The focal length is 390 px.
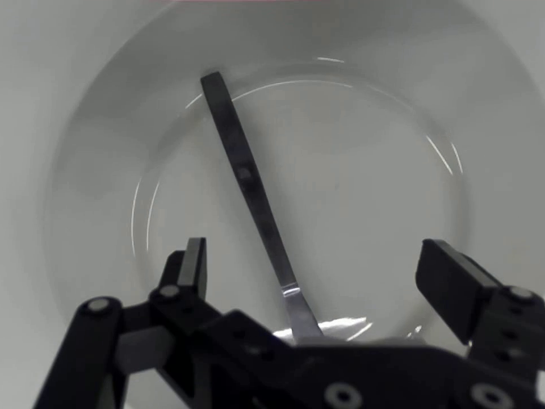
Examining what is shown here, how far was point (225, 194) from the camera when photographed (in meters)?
0.202

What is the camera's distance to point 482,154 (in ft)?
0.685

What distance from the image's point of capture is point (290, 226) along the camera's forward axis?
210 mm

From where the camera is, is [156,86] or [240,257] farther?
[240,257]

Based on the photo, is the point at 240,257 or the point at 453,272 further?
the point at 240,257

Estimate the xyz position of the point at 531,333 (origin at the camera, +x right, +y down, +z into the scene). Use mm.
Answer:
(60, 30, 98)

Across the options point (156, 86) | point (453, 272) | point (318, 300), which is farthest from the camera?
point (318, 300)

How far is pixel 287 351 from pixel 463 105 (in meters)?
0.169

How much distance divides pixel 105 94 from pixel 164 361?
121mm

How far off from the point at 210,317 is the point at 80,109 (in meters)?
0.122

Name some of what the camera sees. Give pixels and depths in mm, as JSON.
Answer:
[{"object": "plate", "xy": [506, 171], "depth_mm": 209}]

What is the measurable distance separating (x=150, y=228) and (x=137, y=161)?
0.120 ft

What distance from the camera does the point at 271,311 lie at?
0.713 feet

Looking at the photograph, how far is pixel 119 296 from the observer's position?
0.642ft

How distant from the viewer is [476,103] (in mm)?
201

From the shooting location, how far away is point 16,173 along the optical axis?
0.190 m

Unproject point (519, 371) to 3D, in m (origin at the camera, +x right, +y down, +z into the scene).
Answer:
(0.050, 0.034, 0.085)

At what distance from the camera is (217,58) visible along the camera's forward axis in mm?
180
